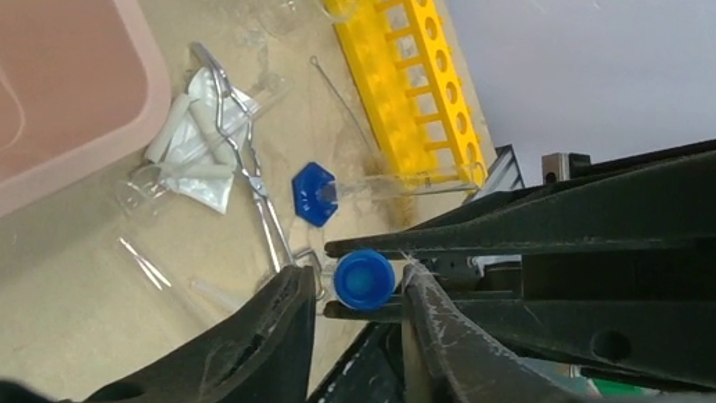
Q1. Which of the yellow holed rack seen at (425, 135) and the blue cap seen at (364, 277) is at the front, depth-wise?
A1. the blue cap

Q2. Test: the blue cap seen at (364, 277) width greater than 2.9 centimetres? True or false?
A2. false

